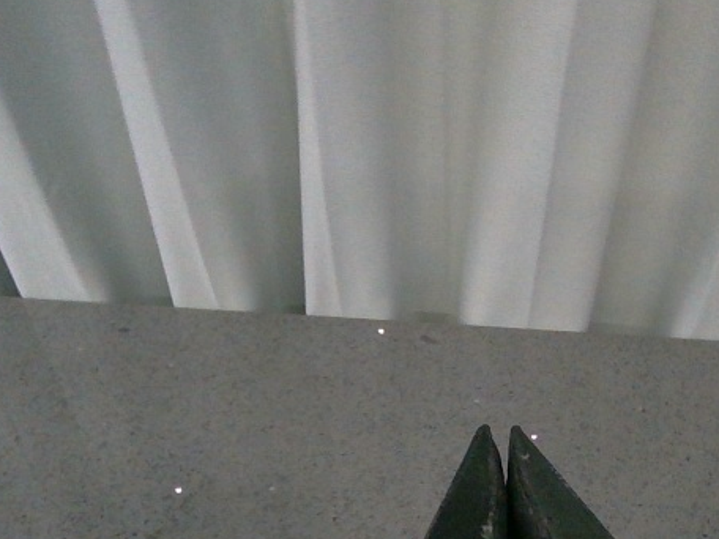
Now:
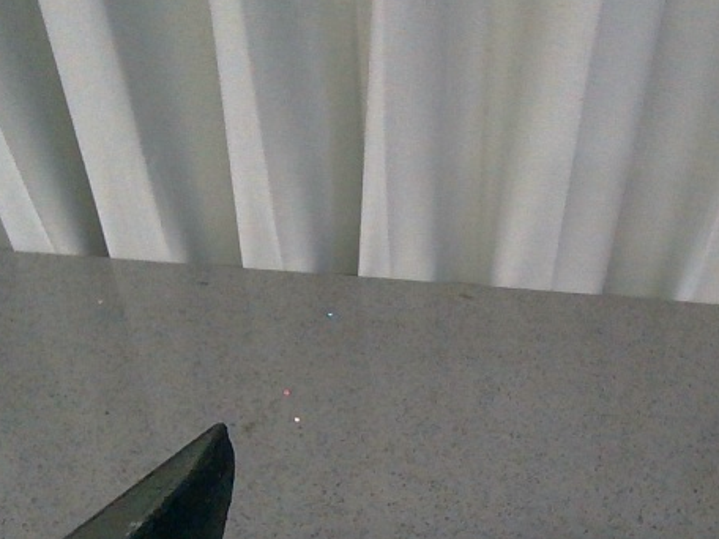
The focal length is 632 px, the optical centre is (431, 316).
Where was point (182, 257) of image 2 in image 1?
[103, 297]
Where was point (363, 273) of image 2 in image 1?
[311, 313]
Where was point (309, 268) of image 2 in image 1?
[250, 308]
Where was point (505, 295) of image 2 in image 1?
[474, 336]
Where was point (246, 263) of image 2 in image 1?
[177, 303]
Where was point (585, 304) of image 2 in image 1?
[567, 347]
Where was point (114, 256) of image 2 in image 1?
[25, 296]
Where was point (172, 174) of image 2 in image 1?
[79, 202]
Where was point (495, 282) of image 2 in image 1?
[464, 320]
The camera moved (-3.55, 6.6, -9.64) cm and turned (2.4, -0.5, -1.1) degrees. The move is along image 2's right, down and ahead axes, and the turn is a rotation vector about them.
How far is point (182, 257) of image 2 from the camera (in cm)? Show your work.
Same point in image 1: (103, 297)
Lens distortion: small
Without the rotation = (103, 297) rotated by (-2.4, 0.5, 1.1) degrees = (110, 317)
Shift in x = 110 - 182 = -72 px
Pixels from centre = 110 - 431 = -321 px
Depth = (focal length * move right - pixels from centre * move ahead) / shift = (632 * (-3.55) - (-321) * (-9.64)) / (-72) = (-2243.6 - 3094.44) / (-72) = -5338.04 / (-72) = 74.1 cm
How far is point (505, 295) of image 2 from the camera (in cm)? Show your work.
Same point in image 1: (474, 336)
Lens distortion: small
Without the rotation = (474, 336) rotated by (-2.4, 0.5, 1.1) degrees = (479, 363)
Shift in y = 363 - 295 = 68 px
Pixels from centre = 363 - 316 = 47 px
Depth = (focal length * move down - pixels from centre * move ahead) / shift = (632 * 6.6 - 47 * (-9.64)) / 68 = (4171.2 - (-453.08)) / 68 = 4624.28 / 68 = 68.0 cm
